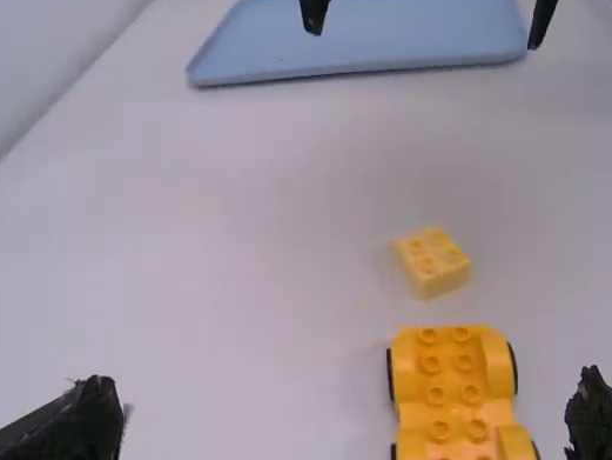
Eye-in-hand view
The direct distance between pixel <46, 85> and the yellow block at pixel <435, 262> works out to 56.1 centimetres.
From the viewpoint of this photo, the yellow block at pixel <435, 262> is 26.3 centimetres away.
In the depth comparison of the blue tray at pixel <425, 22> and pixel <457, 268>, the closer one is pixel <457, 268>.
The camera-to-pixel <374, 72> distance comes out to 48.3 centimetres.
